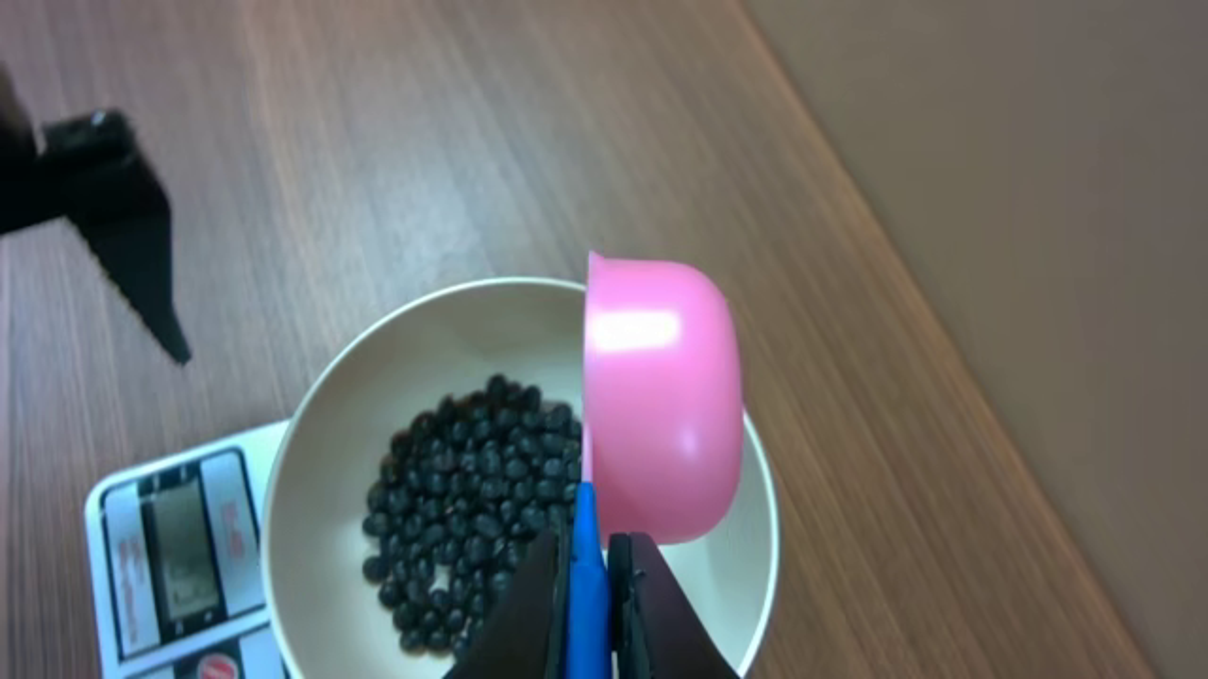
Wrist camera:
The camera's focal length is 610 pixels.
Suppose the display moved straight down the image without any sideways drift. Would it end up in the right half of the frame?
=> No.
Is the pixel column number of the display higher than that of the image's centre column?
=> No.
